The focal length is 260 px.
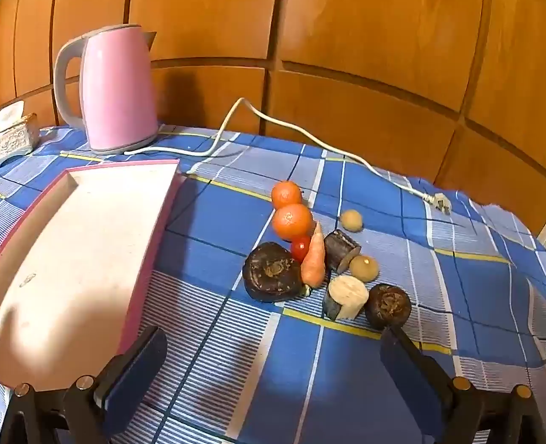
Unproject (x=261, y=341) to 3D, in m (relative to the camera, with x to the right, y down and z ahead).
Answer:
(-0.008, 0.085, 0.172)

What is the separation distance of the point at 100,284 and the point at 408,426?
0.264 meters

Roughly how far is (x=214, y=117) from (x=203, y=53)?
0.494 ft

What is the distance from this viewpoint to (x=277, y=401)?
135mm

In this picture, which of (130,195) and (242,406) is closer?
(242,406)

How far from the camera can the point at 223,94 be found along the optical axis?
19.36 inches

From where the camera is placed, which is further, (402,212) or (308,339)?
(402,212)

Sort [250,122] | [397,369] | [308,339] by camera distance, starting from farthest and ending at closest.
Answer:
[250,122]
[308,339]
[397,369]

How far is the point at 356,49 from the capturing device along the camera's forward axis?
1.245 ft

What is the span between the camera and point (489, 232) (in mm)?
355

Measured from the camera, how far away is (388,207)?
34.8 centimetres

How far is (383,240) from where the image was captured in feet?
0.963

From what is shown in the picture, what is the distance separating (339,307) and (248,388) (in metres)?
0.090

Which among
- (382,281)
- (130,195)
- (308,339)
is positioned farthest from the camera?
(130,195)

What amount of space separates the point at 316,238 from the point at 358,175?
8.30 inches

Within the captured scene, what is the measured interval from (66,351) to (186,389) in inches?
3.84

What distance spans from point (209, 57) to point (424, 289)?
550mm

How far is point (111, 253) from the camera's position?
0.212m

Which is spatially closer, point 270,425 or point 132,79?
point 270,425

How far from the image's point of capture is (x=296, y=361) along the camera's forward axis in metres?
0.162

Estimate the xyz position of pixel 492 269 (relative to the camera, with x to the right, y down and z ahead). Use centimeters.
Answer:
(29.6, 5.4, 25.3)

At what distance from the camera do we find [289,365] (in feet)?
0.521

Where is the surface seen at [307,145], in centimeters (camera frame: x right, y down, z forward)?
(6.4, -14.2, 46.8)
